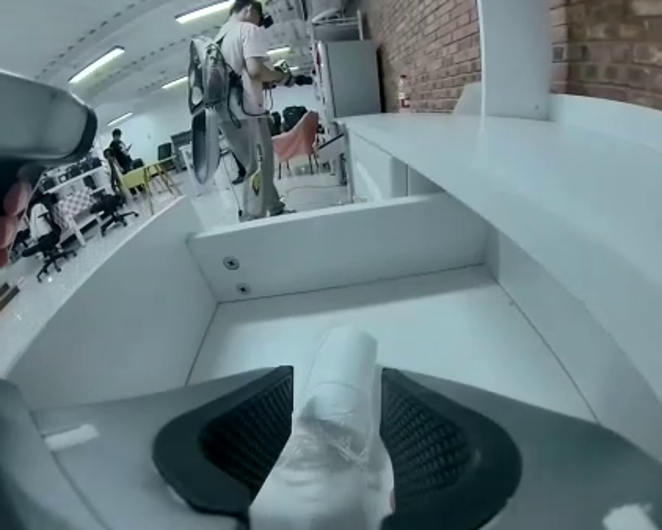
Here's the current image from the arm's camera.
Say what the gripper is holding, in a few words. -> A white, roughly cylindrical object
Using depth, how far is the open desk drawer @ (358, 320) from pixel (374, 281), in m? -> 0.048 m.
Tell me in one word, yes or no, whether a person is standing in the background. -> Yes
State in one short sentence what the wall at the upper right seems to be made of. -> The wall seems to be made of brick.
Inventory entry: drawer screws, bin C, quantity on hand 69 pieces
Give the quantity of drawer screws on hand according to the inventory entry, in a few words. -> 69 pieces
